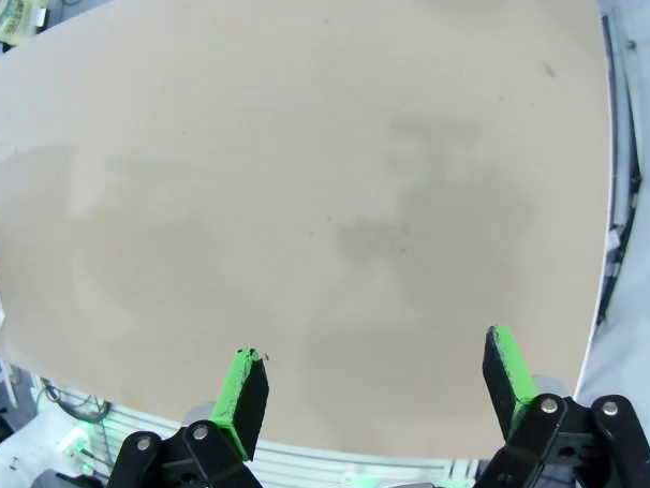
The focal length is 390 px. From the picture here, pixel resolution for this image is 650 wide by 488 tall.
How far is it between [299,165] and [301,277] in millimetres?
121

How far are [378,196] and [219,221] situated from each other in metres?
0.177

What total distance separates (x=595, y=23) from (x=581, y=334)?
391 mm

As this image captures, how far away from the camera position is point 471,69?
37.4 centimetres

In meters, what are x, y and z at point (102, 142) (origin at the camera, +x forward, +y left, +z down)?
(0.424, 0.283, -0.130)

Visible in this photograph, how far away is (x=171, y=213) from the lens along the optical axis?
0.425 meters

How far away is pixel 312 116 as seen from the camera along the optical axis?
1.305 ft

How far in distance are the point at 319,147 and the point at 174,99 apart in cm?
18.4

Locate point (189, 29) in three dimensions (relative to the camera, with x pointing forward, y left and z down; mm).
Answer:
(397, 164, -259)

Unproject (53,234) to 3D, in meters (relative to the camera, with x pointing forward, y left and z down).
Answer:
(0.446, 0.380, -0.014)

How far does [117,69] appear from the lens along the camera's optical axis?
41.0 centimetres

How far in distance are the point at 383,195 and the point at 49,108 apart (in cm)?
47.4

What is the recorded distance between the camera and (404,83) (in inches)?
15.11

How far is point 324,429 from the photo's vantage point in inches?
17.45

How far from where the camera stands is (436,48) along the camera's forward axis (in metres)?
0.375

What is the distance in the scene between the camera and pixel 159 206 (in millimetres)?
426

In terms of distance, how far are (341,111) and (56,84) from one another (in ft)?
1.343

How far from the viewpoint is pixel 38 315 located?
18.35 inches
